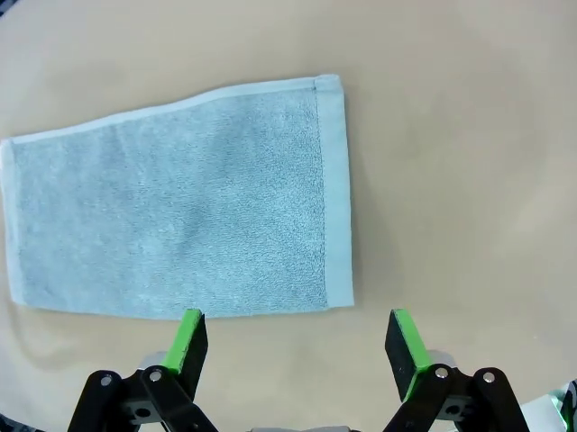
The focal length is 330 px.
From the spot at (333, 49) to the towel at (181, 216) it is 168 millimeters.
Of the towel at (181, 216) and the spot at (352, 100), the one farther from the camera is the towel at (181, 216).
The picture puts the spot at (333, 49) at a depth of 205 millimeters.
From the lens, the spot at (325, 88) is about 211 millimeters away.
